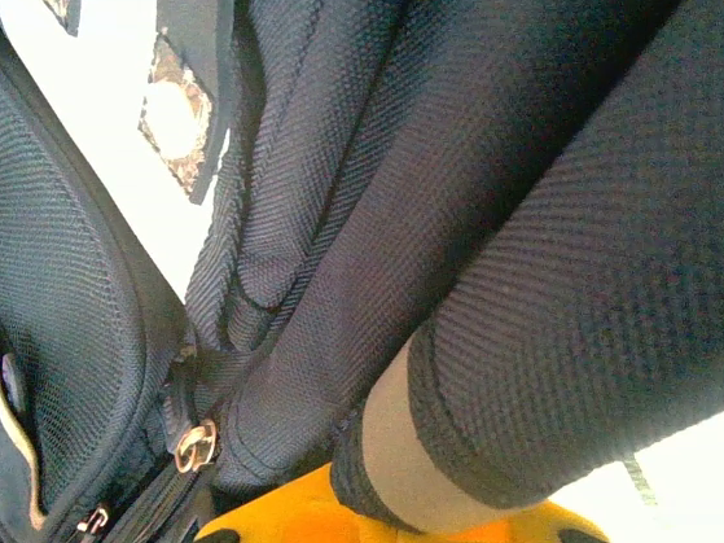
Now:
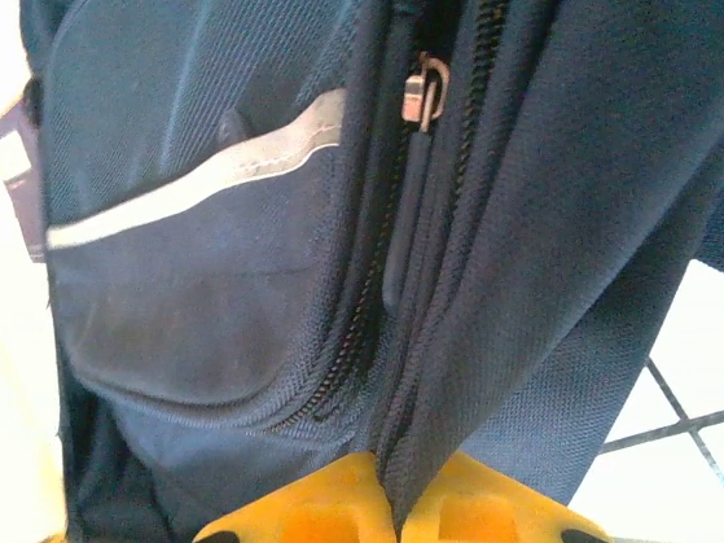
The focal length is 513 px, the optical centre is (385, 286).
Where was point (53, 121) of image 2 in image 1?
out of view
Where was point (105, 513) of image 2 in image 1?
out of view
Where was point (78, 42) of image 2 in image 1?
out of view
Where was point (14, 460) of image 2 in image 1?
out of view
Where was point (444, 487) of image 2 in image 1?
moved
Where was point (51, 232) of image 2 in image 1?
out of view
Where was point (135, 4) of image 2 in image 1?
out of view
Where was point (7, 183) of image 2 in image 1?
out of view
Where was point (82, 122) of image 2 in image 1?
out of view
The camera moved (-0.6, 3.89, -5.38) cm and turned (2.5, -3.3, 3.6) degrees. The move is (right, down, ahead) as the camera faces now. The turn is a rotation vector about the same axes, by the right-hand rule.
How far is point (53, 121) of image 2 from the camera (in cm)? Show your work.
Same point in image 1: out of view, so can't triangulate
Depth by eye ≈ 21.4 cm
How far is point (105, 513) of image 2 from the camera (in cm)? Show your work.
Same point in image 1: out of view, so can't triangulate
Depth by eye ≈ 24.5 cm
